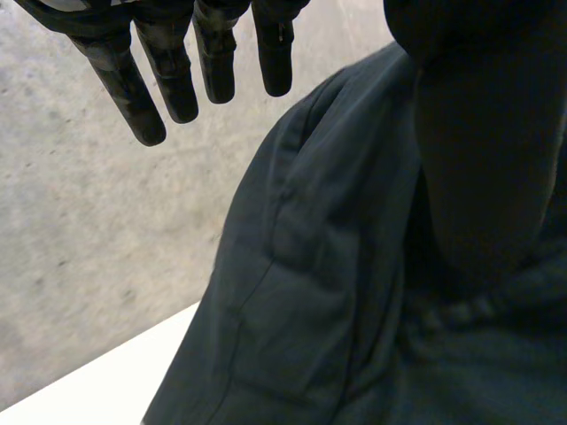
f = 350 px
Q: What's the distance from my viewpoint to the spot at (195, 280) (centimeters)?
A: about 71.0 cm
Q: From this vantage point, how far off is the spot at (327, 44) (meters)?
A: about 1.101 m
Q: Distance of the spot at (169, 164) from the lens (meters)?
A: about 0.696 m
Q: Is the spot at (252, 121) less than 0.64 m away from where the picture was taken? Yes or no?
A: no
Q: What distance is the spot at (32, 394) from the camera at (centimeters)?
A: about 51.1 cm
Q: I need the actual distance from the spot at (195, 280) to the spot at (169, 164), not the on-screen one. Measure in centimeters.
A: about 24.1 cm
